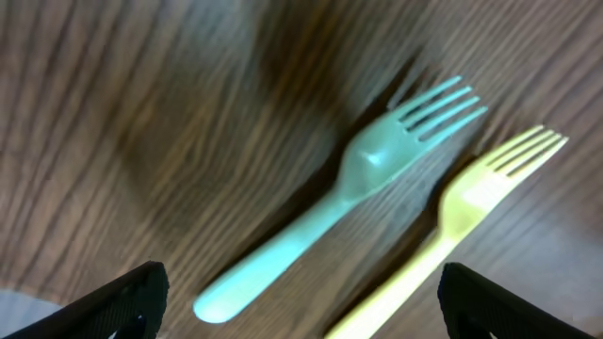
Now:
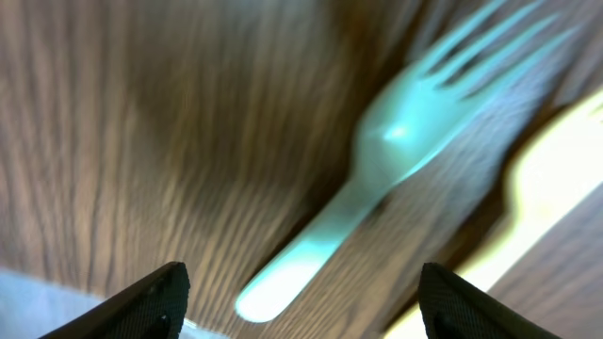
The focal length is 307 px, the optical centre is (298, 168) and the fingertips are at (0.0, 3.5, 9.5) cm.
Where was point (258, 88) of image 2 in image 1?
[270, 108]
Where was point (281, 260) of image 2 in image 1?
[251, 259]
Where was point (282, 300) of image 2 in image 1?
[242, 300]
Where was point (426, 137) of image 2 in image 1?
[392, 164]
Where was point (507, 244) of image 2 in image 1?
[432, 253]
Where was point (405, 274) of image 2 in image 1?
[351, 279]
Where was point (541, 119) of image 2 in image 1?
[461, 163]
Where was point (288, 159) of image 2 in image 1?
[278, 169]
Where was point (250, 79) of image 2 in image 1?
[264, 100]
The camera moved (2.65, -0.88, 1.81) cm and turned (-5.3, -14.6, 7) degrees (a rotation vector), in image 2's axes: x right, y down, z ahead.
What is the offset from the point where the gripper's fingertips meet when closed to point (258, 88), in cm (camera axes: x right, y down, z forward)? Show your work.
In image 1: (270, 108)
Lens distortion: small
Without the rotation = (270, 108) rotated by (5.3, 14.6, -7) degrees = (340, 76)
Shift in x = 340 - 258 = 82 px
Pixels from centre = 340 - 298 = 42 px
Depth = (focal length × move right - pixels from centre × move ahead) / shift = (307 × 2.65 - 42 × 1.81) / 82 = (813.55 - 76.02) / 82 = 737.53 / 82 = 9.0 cm
Right of the camera = (x - centre x) × depth / focal length = (258 - 298) × 9.0 / 307 = -1.2 cm
Down from the camera = (y - centre y) × depth / focal length = (88 - 168) × 9.0 / 307 = -2.3 cm
Offset = (right, down, depth) - fingertips = (-1.2, -2.3, 9.0) - (0.0, 3.5, 9.5) = (-1.2, -5.8, -0.5) cm
If I closed now, would that point be between the fingertips? no
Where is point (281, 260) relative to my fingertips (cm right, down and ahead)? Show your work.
In image 1: (251, 259)
Lens distortion: small
Without the rotation = (251, 259) rotated by (5.3, 14.6, -7) degrees = (339, 229)
Shift in x = 339 - 281 = 58 px
Pixels from centre = 339 - 298 = 41 px
Depth = (focal length × move right - pixels from centre × move ahead) / shift = (307 × 2.65 - 41 × 1.81) / 58 = (813.55 - 74.21) / 58 = 739.34 / 58 = 12.7 cm
Right of the camera = (x - centre x) × depth / focal length = (281 - 298) × 12.7 / 307 = -0.7 cm
Down from the camera = (y - centre y) × depth / focal length = (260 - 168) × 12.7 / 307 = 3.8 cm
Offset = (right, down, depth) - fingertips = (-0.7, 3.8, 12.7) - (0.0, 3.5, 9.5) = (-0.7, 0.3, 3.2) cm
If I closed now, would that point be between the fingertips? no
